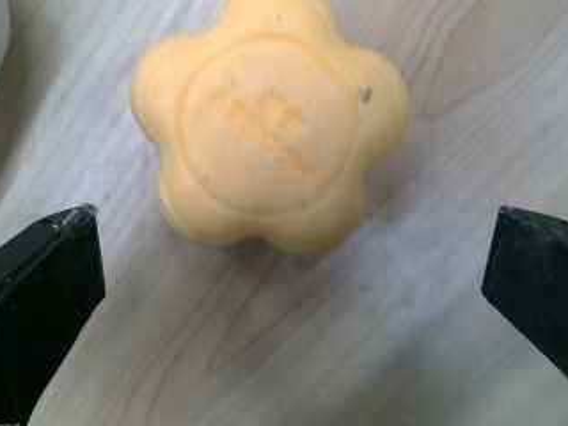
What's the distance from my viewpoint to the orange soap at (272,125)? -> 83 millimetres
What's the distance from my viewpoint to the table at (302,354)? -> 133 millimetres
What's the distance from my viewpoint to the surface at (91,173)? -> 115 millimetres
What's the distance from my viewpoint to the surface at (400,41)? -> 113 millimetres
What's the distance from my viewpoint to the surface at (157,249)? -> 122 millimetres
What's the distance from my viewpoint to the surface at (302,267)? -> 126 millimetres
